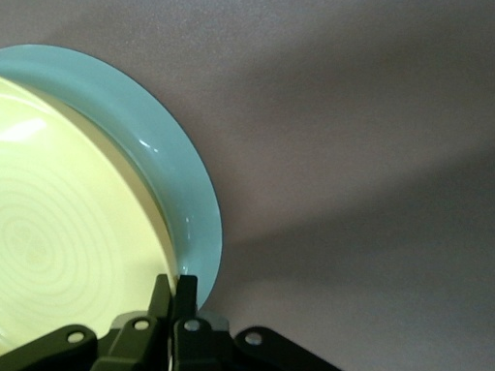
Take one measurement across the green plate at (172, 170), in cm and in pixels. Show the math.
Real size ≈ 13.4 cm
Opposite edges: (30, 44), (221, 248)
Size in pixels = √((221 − 30)² + (248 − 44)²) = 279 px
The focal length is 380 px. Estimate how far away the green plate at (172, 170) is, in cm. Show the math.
Depth = focal length × real size ÷ size in pixels = 380 × 13.4 ÷ 279 = 18.3 cm
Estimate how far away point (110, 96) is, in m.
0.170
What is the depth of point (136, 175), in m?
0.153
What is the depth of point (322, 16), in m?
0.137
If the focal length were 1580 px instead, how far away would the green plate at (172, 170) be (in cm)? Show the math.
Depth = focal length × real size ÷ size in pixels = 1580 × 13.4 ÷ 279 = 75.9 cm
